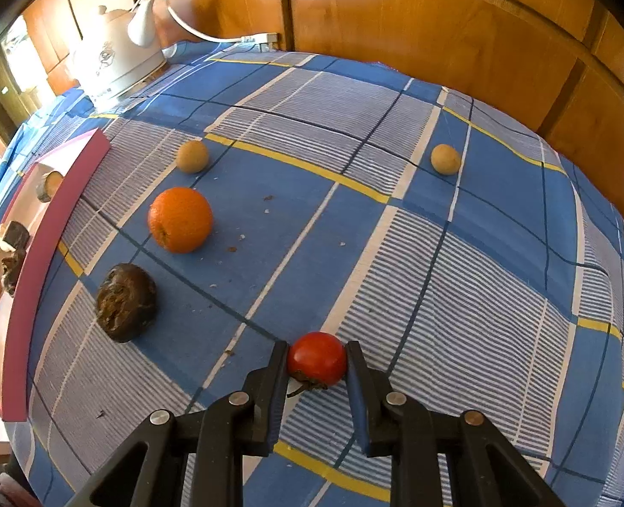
> Which is more close to camera, the spot at pixel [461, 356] or the spot at pixel [420, 249]?
spot at pixel [461, 356]
> Tell me the distance from the viewpoint to the spot at pixel [365, 90]. Give it in m. Just the number.
0.232
> quick q: the spot at pixel [416, 387] farther from cam than the spot at pixel [316, 141]?
no
> How far is the spot at pixel [441, 206] from where the picture was taken, in m? Just the number.
0.163
> Camera distance of the spot at pixel [291, 354], in m? Just the number.
0.105
